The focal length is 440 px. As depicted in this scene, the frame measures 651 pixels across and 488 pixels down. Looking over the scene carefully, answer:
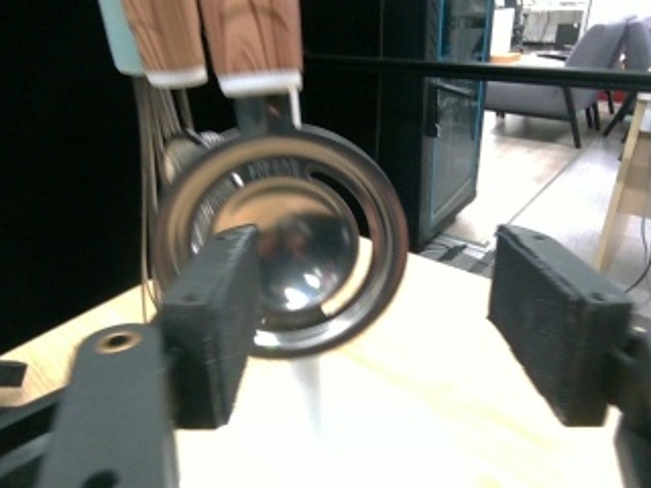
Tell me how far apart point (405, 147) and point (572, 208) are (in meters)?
1.079

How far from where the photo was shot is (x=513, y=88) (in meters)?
2.865

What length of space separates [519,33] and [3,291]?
17.266ft

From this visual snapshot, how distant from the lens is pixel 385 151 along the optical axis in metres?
1.495

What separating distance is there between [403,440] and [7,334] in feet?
3.841

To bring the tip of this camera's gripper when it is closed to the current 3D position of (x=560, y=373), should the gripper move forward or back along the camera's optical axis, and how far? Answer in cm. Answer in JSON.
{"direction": "back", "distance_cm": 3.6}

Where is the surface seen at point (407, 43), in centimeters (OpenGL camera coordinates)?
(26.0, 62.7, -136.5)

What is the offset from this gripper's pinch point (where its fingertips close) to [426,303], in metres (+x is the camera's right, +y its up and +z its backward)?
(0.101, -0.060, -0.388)

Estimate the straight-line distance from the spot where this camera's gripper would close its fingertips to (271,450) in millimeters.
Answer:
283

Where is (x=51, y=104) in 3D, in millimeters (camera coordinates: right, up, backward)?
(-629, 322, -1048)

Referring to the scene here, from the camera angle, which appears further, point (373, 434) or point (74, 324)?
point (74, 324)

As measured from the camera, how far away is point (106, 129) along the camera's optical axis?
1.156 m

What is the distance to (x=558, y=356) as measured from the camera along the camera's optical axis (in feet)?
0.248

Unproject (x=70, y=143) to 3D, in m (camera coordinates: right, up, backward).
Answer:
(-0.617, 0.245, -1.102)

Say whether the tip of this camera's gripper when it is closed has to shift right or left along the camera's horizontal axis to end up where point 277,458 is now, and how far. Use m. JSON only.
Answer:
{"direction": "left", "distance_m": 0.051}

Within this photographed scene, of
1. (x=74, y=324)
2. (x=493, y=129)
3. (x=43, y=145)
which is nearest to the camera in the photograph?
(x=74, y=324)

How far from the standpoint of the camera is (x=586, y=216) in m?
1.997

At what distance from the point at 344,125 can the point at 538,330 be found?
1449mm

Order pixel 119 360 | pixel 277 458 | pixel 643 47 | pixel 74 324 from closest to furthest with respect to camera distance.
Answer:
pixel 119 360, pixel 277 458, pixel 74 324, pixel 643 47

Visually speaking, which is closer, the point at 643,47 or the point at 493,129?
the point at 643,47

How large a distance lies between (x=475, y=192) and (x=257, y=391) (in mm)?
2023

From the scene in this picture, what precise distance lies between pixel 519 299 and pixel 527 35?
559.0 cm

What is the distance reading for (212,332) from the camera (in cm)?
7.5

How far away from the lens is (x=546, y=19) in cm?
452.1

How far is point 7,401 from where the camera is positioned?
0.430 meters

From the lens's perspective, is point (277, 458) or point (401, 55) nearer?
point (277, 458)

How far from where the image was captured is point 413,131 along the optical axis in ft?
4.925
